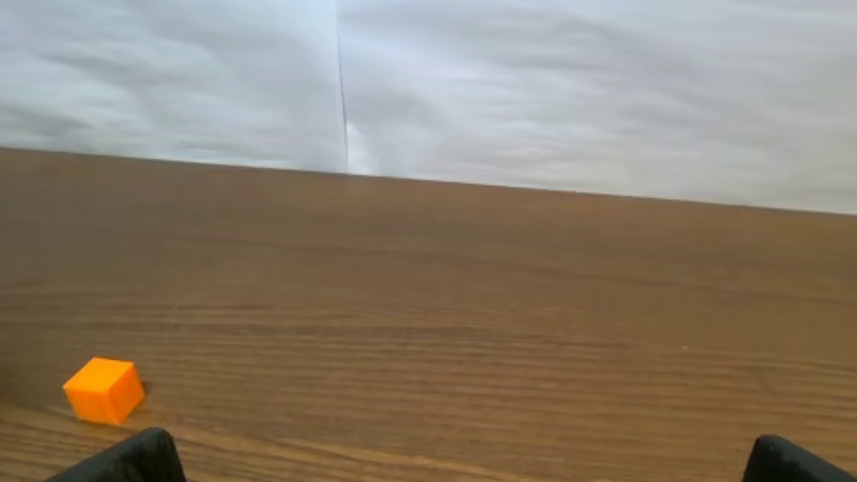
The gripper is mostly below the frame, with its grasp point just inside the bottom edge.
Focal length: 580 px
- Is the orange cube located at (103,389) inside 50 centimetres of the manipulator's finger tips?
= yes
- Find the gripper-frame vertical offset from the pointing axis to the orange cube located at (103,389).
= down: 12.9 centimetres
